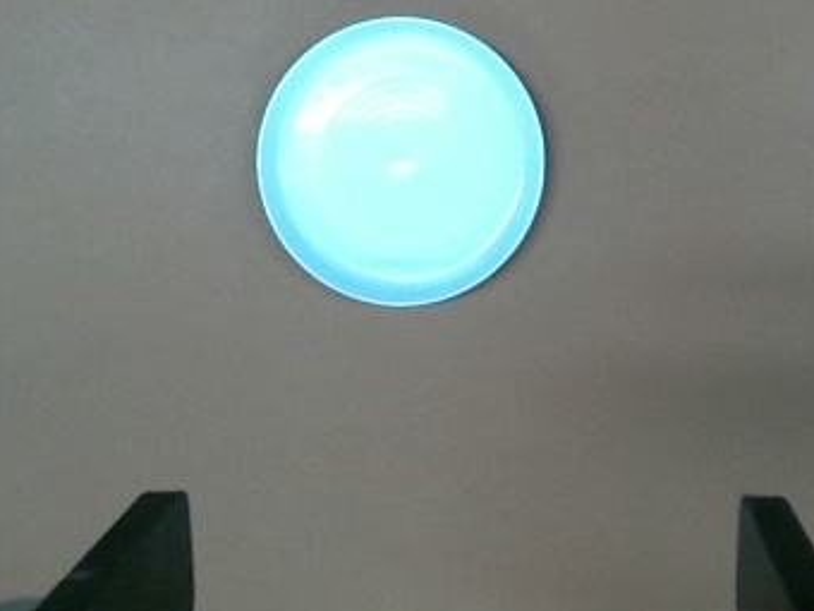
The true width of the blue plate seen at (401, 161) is 18.8 centimeters.
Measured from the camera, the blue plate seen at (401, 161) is 61.3 centimeters away.
